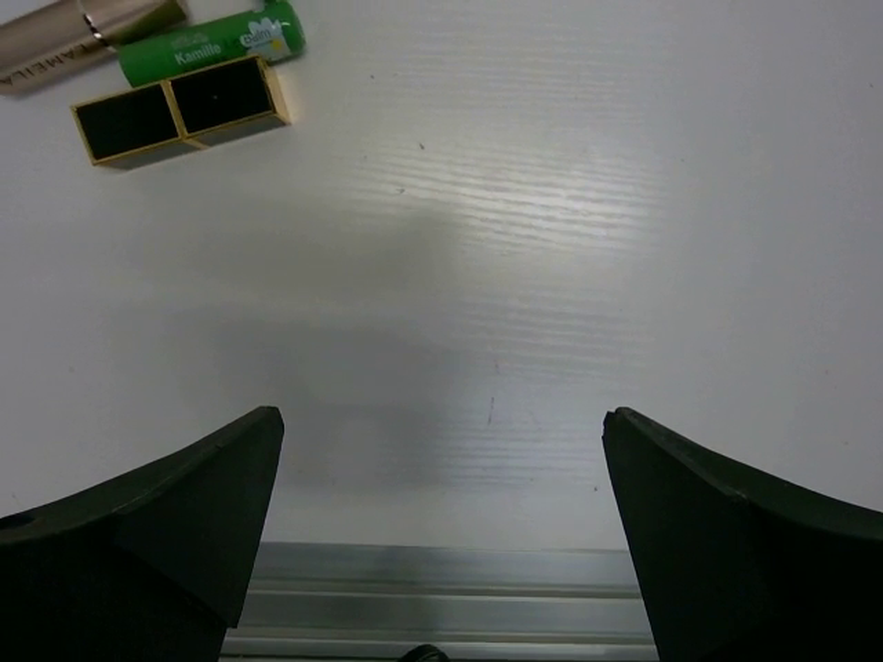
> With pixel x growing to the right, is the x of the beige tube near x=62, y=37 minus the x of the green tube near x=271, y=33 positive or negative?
negative
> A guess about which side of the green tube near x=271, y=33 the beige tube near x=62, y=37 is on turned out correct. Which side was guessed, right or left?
left
